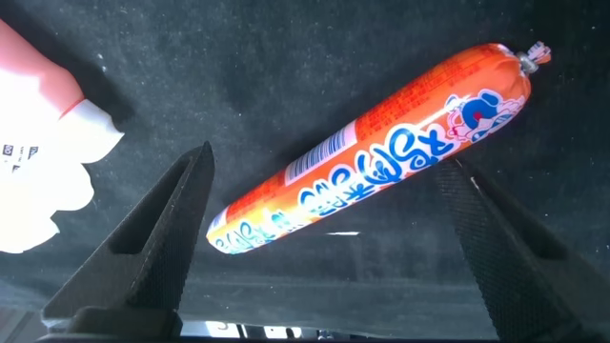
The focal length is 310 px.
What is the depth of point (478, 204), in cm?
9.4
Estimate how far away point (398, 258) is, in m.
0.191
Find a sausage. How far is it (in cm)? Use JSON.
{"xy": [462, 100], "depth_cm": 8.6}
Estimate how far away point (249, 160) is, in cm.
14.9
